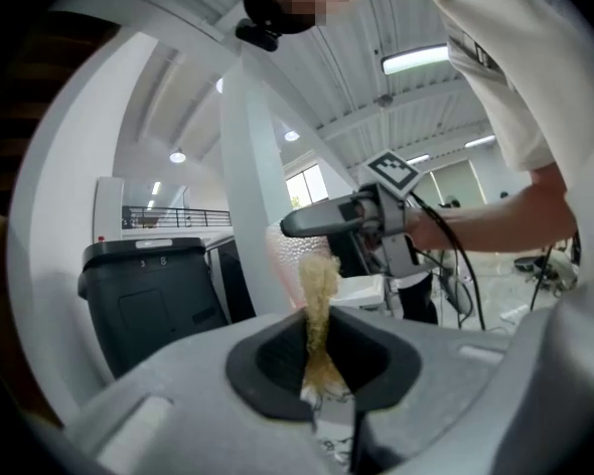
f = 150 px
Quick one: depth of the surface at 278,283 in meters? 0.58
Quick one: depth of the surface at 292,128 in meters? 1.70
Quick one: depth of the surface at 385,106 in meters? 1.30
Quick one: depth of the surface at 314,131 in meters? 1.91
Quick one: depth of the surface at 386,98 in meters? 1.18
